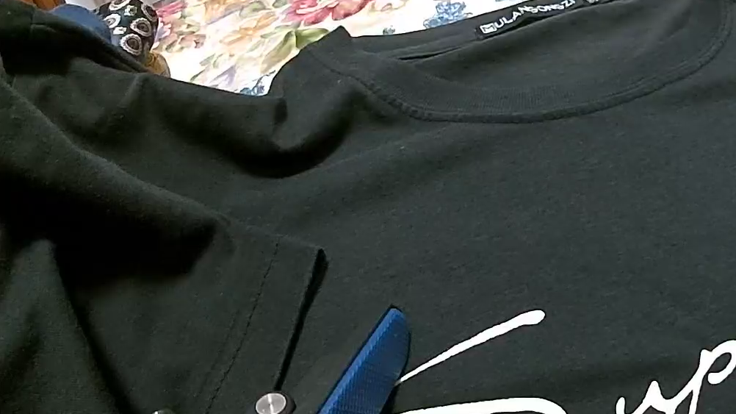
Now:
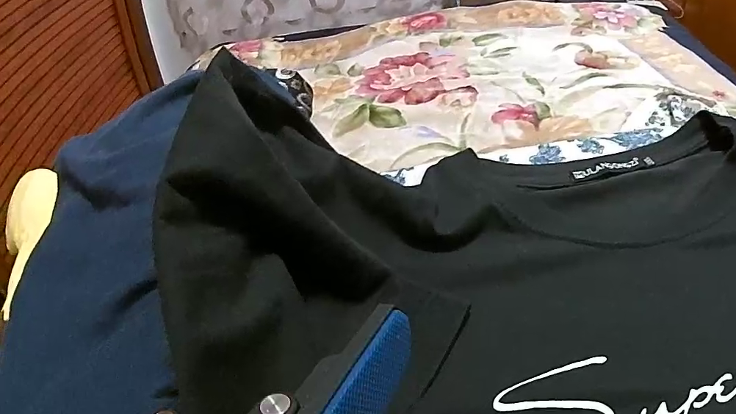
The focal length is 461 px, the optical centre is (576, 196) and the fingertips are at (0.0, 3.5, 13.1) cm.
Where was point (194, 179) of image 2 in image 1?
out of view
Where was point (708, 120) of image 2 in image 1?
out of view
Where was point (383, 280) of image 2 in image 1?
[209, 235]
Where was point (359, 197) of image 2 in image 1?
[175, 123]
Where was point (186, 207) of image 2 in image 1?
out of view
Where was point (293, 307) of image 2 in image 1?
[55, 315]
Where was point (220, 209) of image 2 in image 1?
out of view
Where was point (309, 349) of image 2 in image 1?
[89, 369]
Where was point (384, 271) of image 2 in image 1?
[206, 221]
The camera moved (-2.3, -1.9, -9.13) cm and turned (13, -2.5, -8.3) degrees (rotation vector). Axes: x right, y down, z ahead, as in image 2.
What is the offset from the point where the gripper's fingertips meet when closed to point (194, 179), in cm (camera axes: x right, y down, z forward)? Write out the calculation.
Same point in image 1: out of view, so can't triangulate
Depth: about 11.7 cm
Right of the camera: about -13.1 cm
Down from the camera: about -0.6 cm
Offset = (right, down, depth) - fingertips = (-13.1, -0.6, 11.7) - (0.0, 3.5, 13.1) = (-13.1, -4.1, -1.4) cm
Between the fingers? no
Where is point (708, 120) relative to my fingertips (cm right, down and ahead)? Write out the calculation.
Same point in image 1: out of view, so can't triangulate
Depth: about 32.9 cm
Right of the camera: about 9.8 cm
Down from the camera: about -5.6 cm
Offset = (right, down, depth) - fingertips = (9.8, -5.6, 32.9) - (0.0, 3.5, 13.1) = (9.8, -9.1, 19.8) cm
Between the fingers? no
